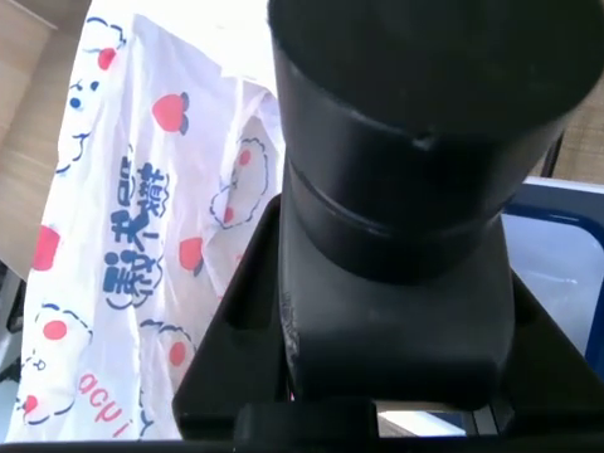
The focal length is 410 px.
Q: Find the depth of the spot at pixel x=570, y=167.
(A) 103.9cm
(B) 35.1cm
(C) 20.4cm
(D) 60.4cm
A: (C) 20.4cm
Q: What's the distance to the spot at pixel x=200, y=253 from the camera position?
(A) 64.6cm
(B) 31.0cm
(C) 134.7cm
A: (B) 31.0cm
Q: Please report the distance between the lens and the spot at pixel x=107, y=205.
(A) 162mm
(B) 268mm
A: (B) 268mm
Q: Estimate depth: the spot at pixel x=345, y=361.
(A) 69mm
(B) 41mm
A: (A) 69mm
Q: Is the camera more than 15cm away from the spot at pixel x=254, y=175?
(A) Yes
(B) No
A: (A) Yes
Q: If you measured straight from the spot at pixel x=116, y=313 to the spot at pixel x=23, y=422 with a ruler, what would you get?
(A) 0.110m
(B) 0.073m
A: (B) 0.073m
